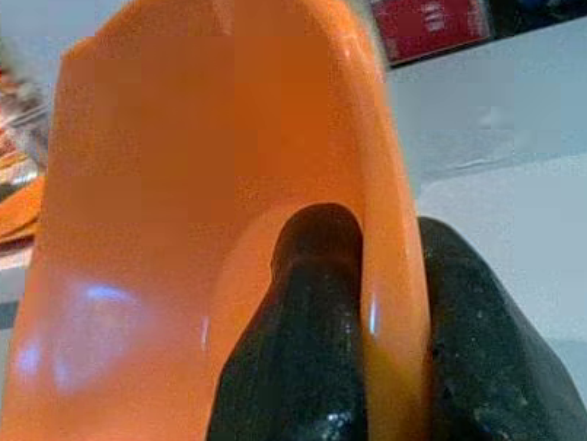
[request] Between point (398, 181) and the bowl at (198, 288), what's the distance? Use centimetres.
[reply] 13.8
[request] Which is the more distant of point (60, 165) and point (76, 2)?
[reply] point (76, 2)
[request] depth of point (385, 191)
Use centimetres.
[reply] 7.2
